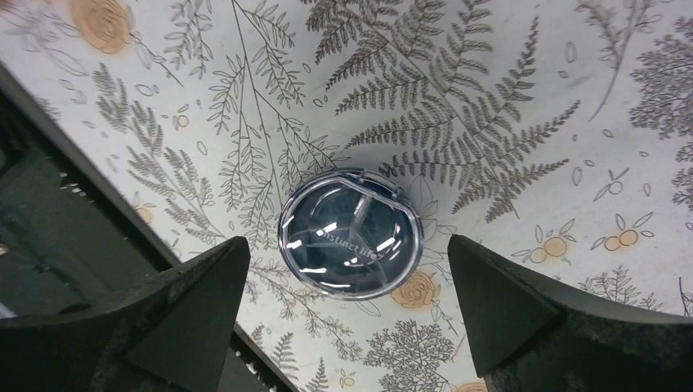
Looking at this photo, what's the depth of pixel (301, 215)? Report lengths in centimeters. 17.7cm
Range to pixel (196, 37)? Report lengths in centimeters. 16.7cm
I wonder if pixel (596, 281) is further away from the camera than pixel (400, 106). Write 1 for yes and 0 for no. 1
